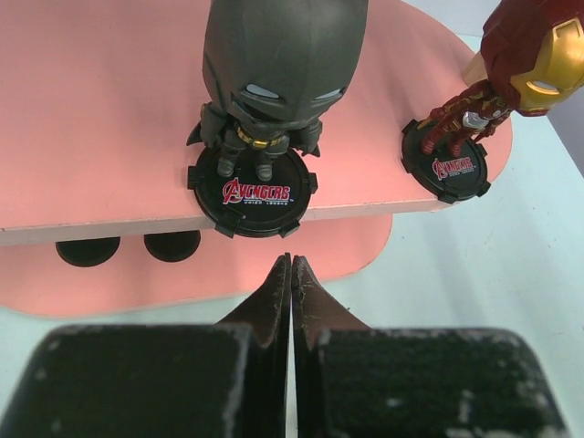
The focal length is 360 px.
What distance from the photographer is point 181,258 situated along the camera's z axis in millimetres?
306

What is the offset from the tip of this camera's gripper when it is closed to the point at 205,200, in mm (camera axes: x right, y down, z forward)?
(-36, -27, 2)

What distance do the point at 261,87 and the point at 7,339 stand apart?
0.303m

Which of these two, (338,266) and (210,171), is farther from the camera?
(338,266)

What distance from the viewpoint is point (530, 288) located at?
44.3 centimetres

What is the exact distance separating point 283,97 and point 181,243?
9.42 inches

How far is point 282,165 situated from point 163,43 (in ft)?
0.312

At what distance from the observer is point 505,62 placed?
14.6 centimetres

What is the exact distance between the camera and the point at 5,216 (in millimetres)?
131

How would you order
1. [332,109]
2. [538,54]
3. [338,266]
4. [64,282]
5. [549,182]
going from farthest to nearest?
[549,182]
[338,266]
[64,282]
[332,109]
[538,54]

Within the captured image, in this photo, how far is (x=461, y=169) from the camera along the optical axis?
205 mm

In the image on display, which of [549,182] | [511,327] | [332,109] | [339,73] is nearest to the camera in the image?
[339,73]

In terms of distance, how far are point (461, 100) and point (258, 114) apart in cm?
11.5

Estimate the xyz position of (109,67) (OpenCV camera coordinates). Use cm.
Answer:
(-9.0, -7.5, 17.2)

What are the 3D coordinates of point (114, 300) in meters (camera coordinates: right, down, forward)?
(-0.143, 0.062, 0.280)

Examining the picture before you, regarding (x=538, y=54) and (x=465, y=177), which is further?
(x=465, y=177)

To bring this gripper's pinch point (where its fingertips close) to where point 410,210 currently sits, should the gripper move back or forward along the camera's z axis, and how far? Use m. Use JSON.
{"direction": "forward", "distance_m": 0.054}

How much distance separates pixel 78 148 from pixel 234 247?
0.187 meters

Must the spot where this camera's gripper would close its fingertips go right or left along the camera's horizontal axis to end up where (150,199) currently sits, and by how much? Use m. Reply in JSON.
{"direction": "left", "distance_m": 0.059}

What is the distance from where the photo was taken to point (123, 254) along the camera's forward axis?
296 millimetres

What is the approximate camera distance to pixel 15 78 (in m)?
0.155

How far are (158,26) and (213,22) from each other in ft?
0.401

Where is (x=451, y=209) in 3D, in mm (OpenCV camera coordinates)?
(203, -16, 462)

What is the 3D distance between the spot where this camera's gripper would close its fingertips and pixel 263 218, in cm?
2.4

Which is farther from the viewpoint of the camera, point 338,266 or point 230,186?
point 338,266

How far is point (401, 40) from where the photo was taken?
0.251 m

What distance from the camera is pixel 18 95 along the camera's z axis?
152 mm
